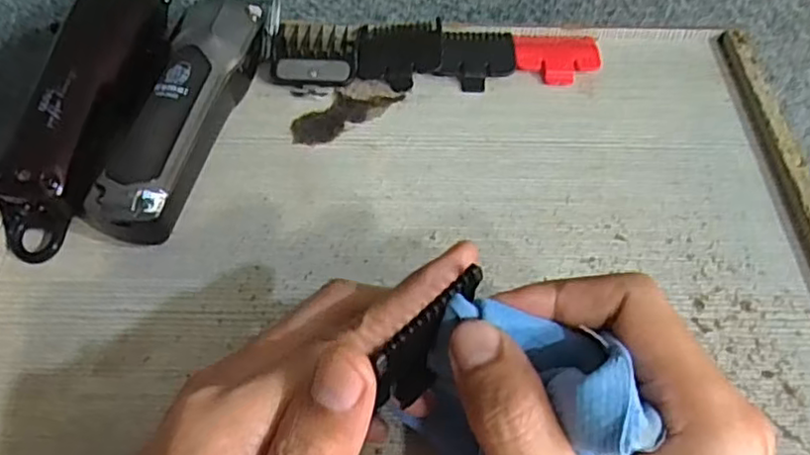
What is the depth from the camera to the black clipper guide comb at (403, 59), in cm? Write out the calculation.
Opposite edges: (356, 56), (440, 55)
True size parallel to the image plane ≈ 4.8 cm
Size in the image = √((440 - 356)² + (56 - 55)²) = 84 px
Focal length ≈ 660 px
Depth = focal length · true size / size in the image = 660 · 4.8 / 84 = 37.7 cm
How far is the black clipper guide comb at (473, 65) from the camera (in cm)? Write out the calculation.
Opposite edges: (432, 72), (513, 72)
True size parallel to the image plane ≈ 4.7 cm
Size in the image = 513 - 432 = 81 px
Depth = focal length · true size / size in the image = 660 · 4.7 / 81 = 38.3 cm
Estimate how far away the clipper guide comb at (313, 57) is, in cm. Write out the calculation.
Opposite edges: (271, 53), (356, 53)
True size parallel to the image plane ≈ 5.0 cm
Size in the image = 356 - 271 = 85 px
Depth = focal length · true size / size in the image = 660 · 5.0 / 85 = 38.8 cm
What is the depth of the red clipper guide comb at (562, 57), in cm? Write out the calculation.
Opposite edges: (515, 59), (601, 59)
True size parallel to the image plane ≈ 5.0 cm
Size in the image = 601 - 515 = 86 px
Depth = focal length · true size / size in the image = 660 · 5.0 / 86 = 38.4 cm
